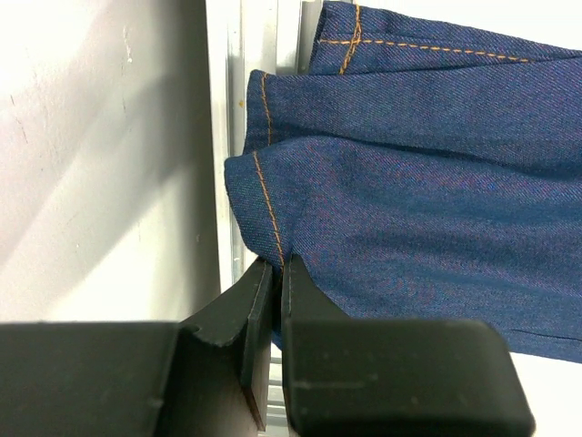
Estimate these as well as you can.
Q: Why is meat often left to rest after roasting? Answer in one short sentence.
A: Resting helps the meat keep its juices when it is cut.
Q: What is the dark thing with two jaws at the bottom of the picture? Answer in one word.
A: Gripper
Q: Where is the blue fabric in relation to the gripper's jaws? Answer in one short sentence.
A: Part of the blue fabric is pinched between the gripper's jaws.
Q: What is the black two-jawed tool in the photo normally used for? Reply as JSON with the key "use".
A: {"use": "gripping and holding objects"}
Q: Please determine whether the orange-stitched hem at 264,205 is closer to the camera than the point at 232,137. (yes/no)
A: Yes
